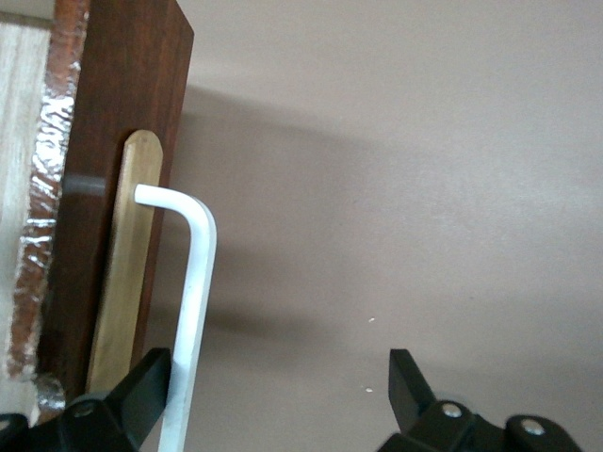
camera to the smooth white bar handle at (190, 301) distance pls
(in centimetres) Close to 14 centimeters.
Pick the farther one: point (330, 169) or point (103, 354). Point (330, 169) sits farther back.
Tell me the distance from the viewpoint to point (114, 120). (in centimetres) It's about 13 centimeters away.
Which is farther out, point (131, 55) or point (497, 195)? That's point (497, 195).
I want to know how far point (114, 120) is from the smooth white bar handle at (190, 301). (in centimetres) Straight line: 7 centimeters.
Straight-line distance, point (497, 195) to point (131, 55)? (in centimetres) Roughly 25 centimeters.
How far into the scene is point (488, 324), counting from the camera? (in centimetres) Estimated at 27 centimeters.
